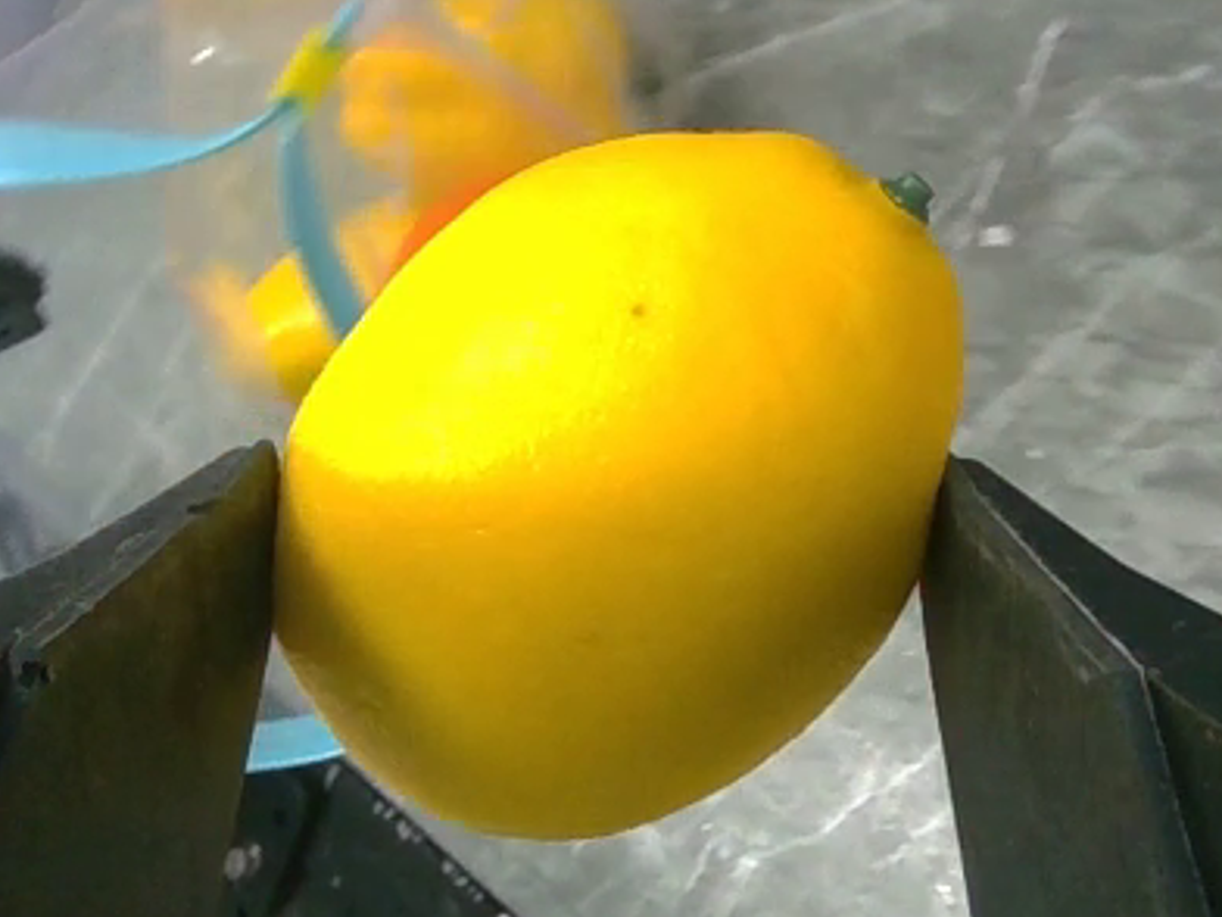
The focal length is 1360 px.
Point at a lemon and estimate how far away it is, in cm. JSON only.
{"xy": [634, 400], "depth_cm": 12.1}
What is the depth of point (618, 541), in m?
0.12
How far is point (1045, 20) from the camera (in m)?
0.38
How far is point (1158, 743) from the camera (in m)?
0.08
